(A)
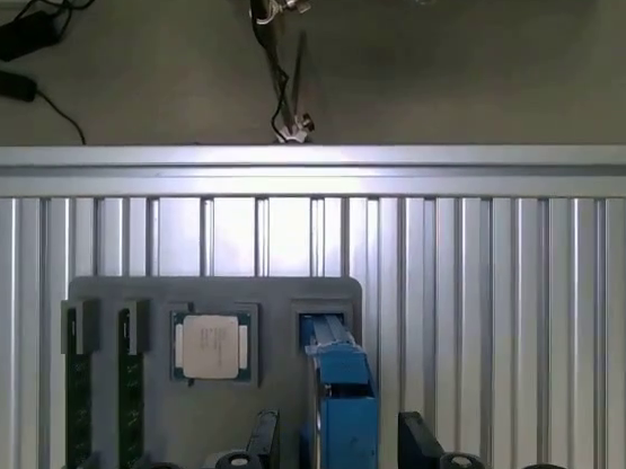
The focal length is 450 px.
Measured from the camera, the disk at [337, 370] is 15cm away.
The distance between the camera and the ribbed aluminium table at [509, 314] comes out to 31cm.
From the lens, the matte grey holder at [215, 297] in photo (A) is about 30cm away.
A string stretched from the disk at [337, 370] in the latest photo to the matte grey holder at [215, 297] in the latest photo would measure 17cm.
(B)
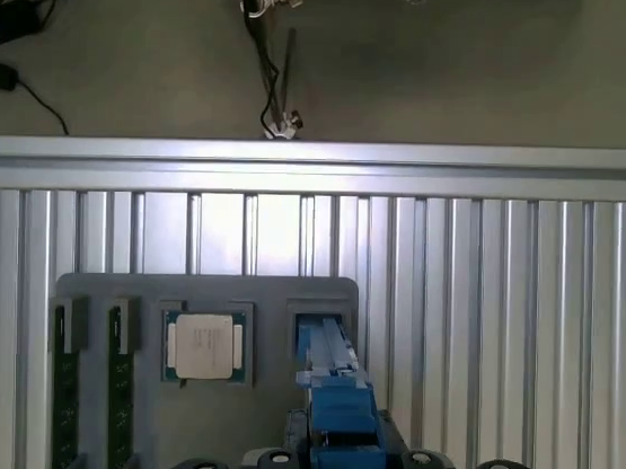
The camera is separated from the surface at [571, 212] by 32cm.
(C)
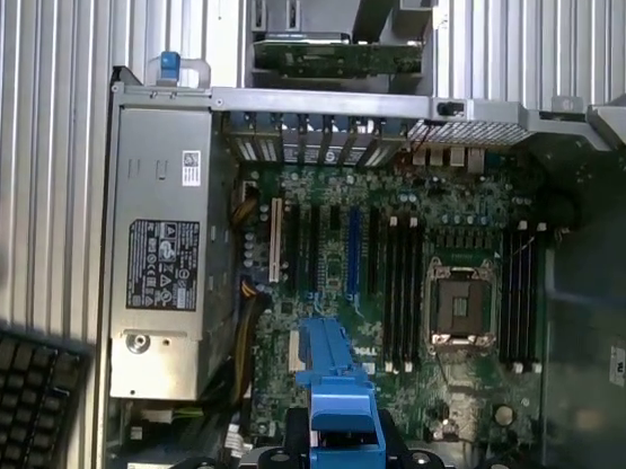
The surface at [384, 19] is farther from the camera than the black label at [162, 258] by 13cm.
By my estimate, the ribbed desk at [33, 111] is 48cm from the camera.
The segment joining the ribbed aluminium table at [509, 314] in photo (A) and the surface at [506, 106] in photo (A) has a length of 102cm.
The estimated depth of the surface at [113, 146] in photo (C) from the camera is 32cm.
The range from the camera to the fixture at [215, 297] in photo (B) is 30cm.
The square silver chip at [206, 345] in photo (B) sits 28cm from the camera.
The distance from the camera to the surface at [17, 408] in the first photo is 31cm.
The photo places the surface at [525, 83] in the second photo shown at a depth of 120cm.
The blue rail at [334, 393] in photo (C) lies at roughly 13cm from the camera.
